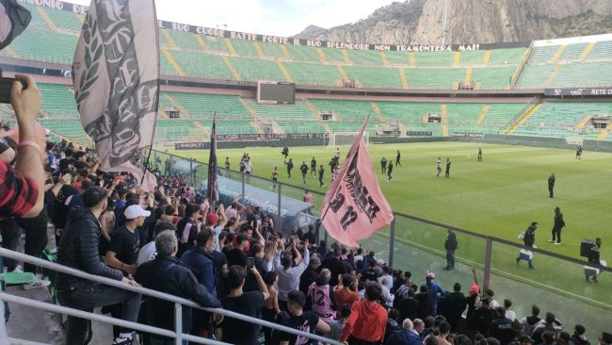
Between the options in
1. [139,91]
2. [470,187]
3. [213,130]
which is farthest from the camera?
[470,187]

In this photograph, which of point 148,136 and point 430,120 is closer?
point 148,136

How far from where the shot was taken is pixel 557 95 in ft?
207

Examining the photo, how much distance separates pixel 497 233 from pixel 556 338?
412 inches

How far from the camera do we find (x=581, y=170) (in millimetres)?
32250

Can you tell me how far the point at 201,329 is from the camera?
4570 mm

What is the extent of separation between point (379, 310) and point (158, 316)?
106 inches

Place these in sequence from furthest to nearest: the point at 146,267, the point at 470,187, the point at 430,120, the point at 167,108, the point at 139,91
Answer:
the point at 430,120 → the point at 167,108 → the point at 470,187 → the point at 139,91 → the point at 146,267

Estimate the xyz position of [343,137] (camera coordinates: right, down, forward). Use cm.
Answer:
(464, -440, 5519)

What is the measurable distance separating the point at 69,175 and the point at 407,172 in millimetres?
25781

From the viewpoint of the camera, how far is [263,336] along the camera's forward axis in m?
6.38

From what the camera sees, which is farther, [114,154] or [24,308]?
[114,154]

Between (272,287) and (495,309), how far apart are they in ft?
14.4

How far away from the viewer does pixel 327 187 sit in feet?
83.7

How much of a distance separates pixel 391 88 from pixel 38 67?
49.6 m

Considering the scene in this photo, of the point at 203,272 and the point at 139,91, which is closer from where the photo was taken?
the point at 203,272

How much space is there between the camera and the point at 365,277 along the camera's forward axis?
8039mm

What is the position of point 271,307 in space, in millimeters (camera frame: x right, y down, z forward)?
(-408, 1606, 5262)

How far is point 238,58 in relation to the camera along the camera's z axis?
68188 millimetres

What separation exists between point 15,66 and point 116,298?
165 feet

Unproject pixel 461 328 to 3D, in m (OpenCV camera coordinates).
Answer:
(2.80, 2.80, 7.96)

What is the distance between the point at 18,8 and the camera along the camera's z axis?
3381 mm

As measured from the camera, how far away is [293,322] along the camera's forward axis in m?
4.82
